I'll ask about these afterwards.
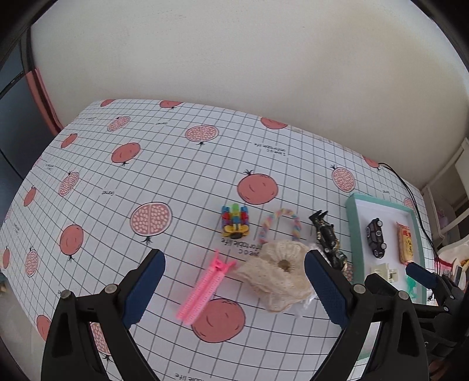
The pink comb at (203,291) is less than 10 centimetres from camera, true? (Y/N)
N
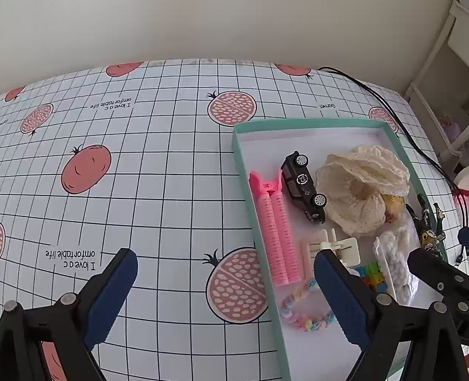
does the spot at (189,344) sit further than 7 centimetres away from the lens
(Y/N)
Y
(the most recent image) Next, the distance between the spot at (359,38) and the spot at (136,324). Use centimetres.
~55.6 centimetres
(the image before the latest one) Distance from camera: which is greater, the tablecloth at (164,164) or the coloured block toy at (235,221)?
The tablecloth
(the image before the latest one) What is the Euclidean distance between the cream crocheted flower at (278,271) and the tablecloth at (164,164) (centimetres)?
~25.6 centimetres
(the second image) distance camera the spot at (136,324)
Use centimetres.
~14.9 centimetres
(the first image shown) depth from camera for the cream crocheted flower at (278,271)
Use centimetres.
~17.9 centimetres
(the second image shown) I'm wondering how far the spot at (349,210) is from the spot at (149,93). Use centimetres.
~26.9 centimetres
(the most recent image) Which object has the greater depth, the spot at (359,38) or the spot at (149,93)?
The spot at (359,38)
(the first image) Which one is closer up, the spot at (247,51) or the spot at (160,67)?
The spot at (247,51)
